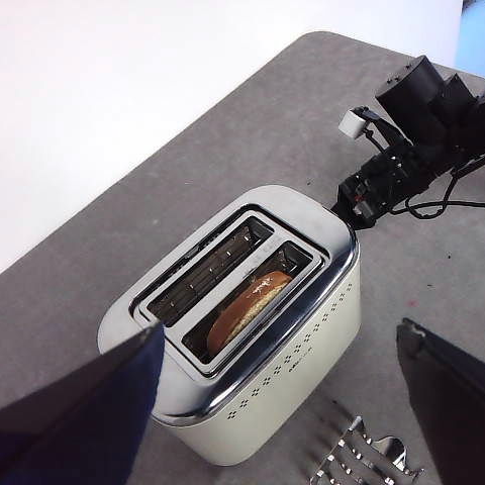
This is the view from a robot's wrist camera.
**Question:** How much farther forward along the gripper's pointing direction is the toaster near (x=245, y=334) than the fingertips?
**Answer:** About 22.6 centimetres, forward only.

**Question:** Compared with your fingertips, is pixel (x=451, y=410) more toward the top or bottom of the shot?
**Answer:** Pixel (x=451, y=410) is nearer the bottom of the shot than the fingertips.

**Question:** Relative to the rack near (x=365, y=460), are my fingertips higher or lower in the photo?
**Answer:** In the photo, the fingertips appear higher than the rack near (x=365, y=460).

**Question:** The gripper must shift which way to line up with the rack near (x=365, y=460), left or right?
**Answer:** Right!

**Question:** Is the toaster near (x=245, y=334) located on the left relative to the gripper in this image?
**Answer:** yes

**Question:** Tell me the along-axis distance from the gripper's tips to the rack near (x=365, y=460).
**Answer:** Roughly 26.1 centimetres ahead of the tips.

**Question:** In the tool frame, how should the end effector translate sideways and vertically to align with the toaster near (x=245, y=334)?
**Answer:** It's 3.1 centimetres to the left and 14.0 centimetres down in the gripper's frame.

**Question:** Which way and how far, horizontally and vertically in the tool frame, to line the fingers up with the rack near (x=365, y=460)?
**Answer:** To line the gripper up with the rack near (x=365, y=460) in its own frame, it should move 8.9 centimetres to the right and 31.4 centimetres down.

